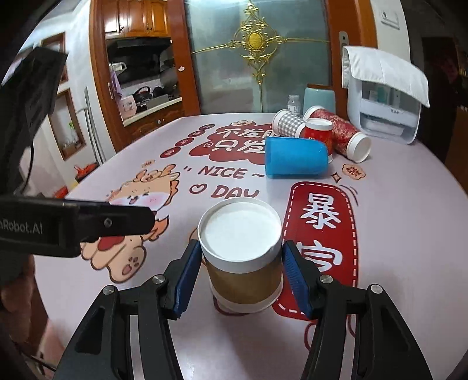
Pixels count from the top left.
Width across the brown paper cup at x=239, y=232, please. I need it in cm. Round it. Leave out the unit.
5
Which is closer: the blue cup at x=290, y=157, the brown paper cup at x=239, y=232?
brown paper cup
